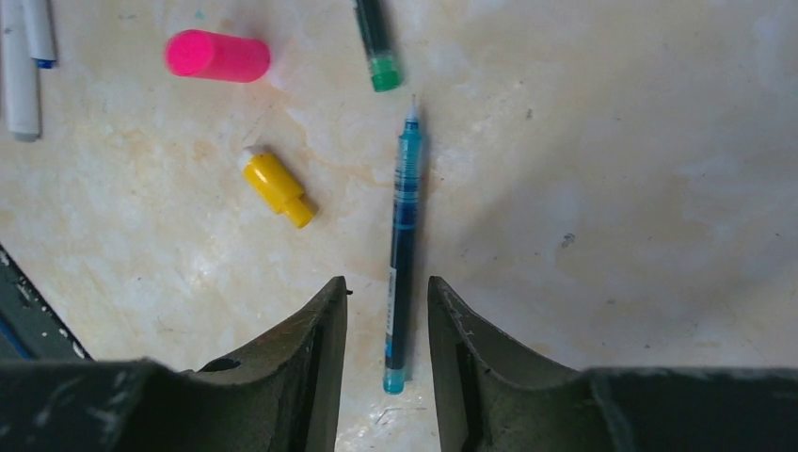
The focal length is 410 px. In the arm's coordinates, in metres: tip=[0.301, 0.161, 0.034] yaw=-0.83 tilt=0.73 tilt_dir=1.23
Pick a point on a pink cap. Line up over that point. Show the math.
Pink cap: at (203, 54)
Where the gripper would land: (401, 273)
Error right in the image ~ -0.067 m
Error up in the image ~ 0.081 m
Image right, in the arm's axes = (cos(yaw), sin(yaw)) = (cos(-0.83), sin(-0.83)) = (0.675, -0.738)
Image up, in the arm's axes = (-sin(yaw), cos(yaw)) = (0.738, 0.675)
Move = error right * image right + error up * image up = -0.067 * (0.675, -0.738) + 0.081 * (0.738, 0.675) = (0.015, 0.104) m
Target = tip + move = (0.301, 0.161) + (0.015, 0.104) = (0.316, 0.265) m
Distance to move = sqrt(0.015**2 + 0.104**2) = 0.105 m
Lined up before moving (within 0.02 m)? 0.105 >= 0.02, so no
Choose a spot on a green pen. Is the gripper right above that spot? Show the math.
Green pen: at (386, 79)
Where the gripper would land: (401, 273)
Error right in the image ~ -0.005 m
Error up in the image ~ 0.073 m
Image right, in the arm's axes = (cos(yaw), sin(yaw)) = (cos(-0.83), sin(-0.83)) = (0.675, -0.738)
Image up, in the arm's axes = (-sin(yaw), cos(yaw)) = (0.738, 0.675)
Move = error right * image right + error up * image up = -0.005 * (0.675, -0.738) + 0.073 * (0.738, 0.675) = (0.050, 0.053) m
Target = tip + move = (0.301, 0.161) + (0.050, 0.053) = (0.351, 0.214) m
Distance to move = sqrt(0.050**2 + 0.053**2) = 0.073 m
Lined up (within 0.02 m)? 0.073 >= 0.02, so no
